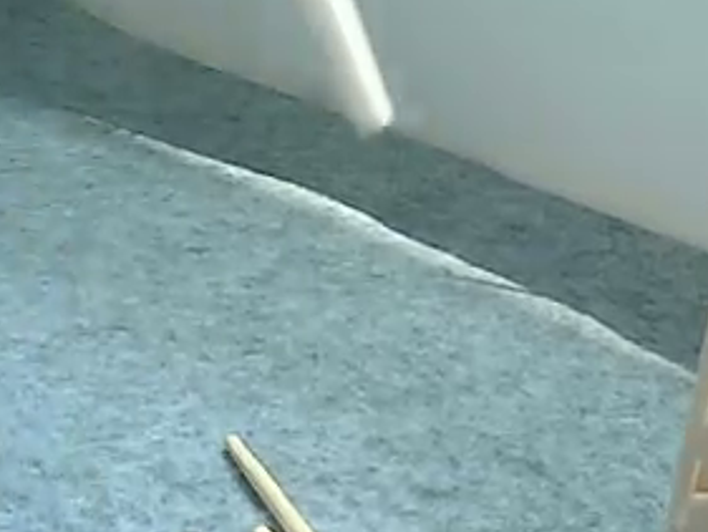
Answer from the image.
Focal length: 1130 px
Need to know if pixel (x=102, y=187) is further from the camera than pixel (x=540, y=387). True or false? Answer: True.
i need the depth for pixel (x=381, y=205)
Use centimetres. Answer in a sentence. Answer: The range from the camera to pixel (x=381, y=205) is 50.8 cm.
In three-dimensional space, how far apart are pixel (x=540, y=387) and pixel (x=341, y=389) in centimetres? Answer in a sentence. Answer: Pixel (x=540, y=387) and pixel (x=341, y=389) are 6.9 cm apart.
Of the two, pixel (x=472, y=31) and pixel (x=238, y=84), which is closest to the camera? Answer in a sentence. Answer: Of pixel (x=238, y=84) and pixel (x=472, y=31), the one nearer the lens is pixel (x=472, y=31).
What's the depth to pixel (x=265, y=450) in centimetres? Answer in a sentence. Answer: The camera is separated from pixel (x=265, y=450) by 34.9 cm.
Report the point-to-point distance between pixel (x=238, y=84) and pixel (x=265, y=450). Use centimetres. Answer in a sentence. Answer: The estimated distance from pixel (x=265, y=450) to pixel (x=238, y=84) is 31.6 cm.
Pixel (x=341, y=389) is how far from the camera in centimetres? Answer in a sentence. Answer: Pixel (x=341, y=389) is at a depth of 38.0 cm.
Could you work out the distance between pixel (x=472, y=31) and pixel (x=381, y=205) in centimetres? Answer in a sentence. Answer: From pixel (x=472, y=31) to pixel (x=381, y=205) it is 9.8 cm.
